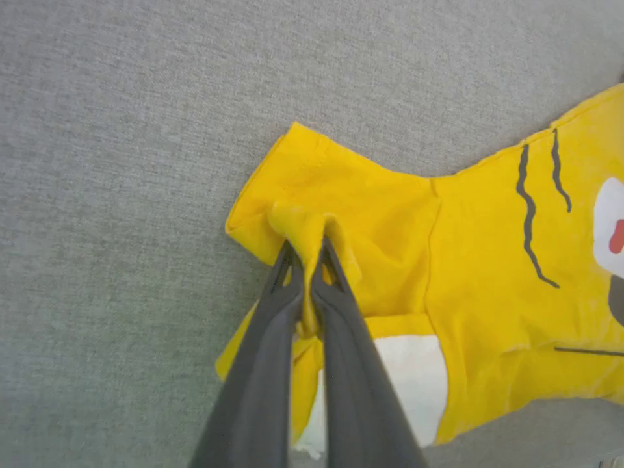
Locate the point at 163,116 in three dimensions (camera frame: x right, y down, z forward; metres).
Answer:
(-0.056, -0.045, 0.115)

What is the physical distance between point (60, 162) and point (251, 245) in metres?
0.072

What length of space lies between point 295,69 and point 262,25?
24 millimetres

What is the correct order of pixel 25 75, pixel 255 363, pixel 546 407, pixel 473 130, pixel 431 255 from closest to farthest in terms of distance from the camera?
pixel 255 363, pixel 25 75, pixel 431 255, pixel 473 130, pixel 546 407

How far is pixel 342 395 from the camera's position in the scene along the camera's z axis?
0.061 metres

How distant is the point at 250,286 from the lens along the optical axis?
12.4 cm

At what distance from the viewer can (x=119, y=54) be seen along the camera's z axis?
111mm

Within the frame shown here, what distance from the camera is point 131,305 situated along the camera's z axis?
0.358 feet

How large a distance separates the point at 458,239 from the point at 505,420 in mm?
113

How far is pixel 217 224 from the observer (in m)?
0.120

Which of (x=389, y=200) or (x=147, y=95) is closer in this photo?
(x=147, y=95)

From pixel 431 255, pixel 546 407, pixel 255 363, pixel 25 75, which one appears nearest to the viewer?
pixel 255 363

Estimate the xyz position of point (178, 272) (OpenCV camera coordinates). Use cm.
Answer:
(-5.0, 1.4, 11.5)

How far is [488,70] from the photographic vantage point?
0.598 ft

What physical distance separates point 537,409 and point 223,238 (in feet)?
0.689

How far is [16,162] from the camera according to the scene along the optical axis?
9.7cm

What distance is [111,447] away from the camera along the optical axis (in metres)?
0.108

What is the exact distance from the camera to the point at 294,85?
13.5 cm

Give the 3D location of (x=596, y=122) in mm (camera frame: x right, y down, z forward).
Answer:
(193, -75, 212)

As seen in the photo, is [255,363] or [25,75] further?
[25,75]

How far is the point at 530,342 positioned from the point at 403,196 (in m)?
0.088

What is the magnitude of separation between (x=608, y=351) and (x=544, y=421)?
58mm

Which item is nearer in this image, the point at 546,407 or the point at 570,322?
the point at 570,322
